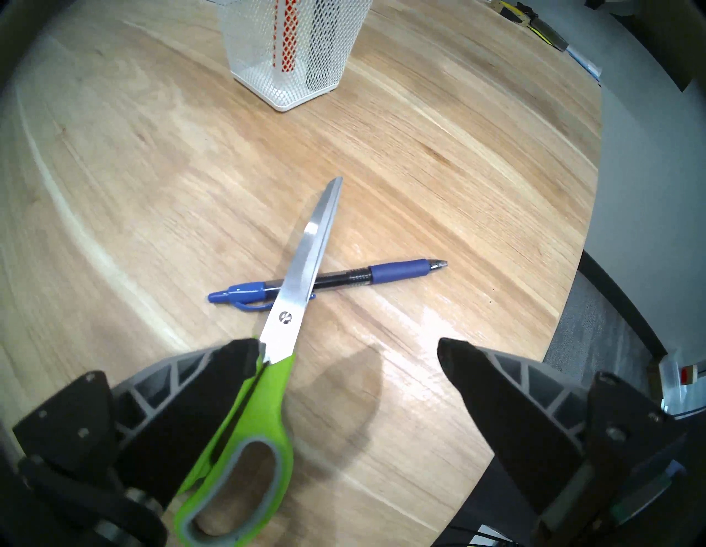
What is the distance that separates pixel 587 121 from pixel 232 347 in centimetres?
57.3

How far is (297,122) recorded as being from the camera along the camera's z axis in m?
0.200

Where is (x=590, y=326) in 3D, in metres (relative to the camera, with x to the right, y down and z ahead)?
(1.203, 0.278, 1.177)

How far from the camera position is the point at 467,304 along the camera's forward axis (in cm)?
17.3

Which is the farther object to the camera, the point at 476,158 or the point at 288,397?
the point at 476,158

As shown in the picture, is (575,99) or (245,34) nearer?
(245,34)

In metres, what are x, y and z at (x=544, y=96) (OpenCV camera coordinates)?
(0.290, -0.264, 0.341)

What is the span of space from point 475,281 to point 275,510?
0.175 m

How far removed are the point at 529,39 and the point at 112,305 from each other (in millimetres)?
841

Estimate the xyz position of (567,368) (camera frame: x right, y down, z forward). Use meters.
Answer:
(0.960, 0.432, 1.053)

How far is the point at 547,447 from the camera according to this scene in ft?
0.169

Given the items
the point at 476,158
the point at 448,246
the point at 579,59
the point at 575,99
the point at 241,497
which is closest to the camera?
the point at 241,497

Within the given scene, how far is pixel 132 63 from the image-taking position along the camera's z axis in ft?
0.629

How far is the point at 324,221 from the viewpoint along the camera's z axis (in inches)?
5.90

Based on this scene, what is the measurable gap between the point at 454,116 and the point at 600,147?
29.2 centimetres

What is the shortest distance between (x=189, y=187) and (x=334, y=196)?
0.093m

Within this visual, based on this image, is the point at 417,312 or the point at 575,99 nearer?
the point at 417,312

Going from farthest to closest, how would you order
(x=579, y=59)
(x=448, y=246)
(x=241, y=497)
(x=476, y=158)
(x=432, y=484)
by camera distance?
(x=579, y=59), (x=476, y=158), (x=448, y=246), (x=432, y=484), (x=241, y=497)

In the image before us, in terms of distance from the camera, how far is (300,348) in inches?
5.52

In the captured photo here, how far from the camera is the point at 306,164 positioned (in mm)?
186

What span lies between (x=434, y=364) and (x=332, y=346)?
0.061 meters

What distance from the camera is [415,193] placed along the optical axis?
0.198 m

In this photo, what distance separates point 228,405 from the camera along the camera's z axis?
0.291ft
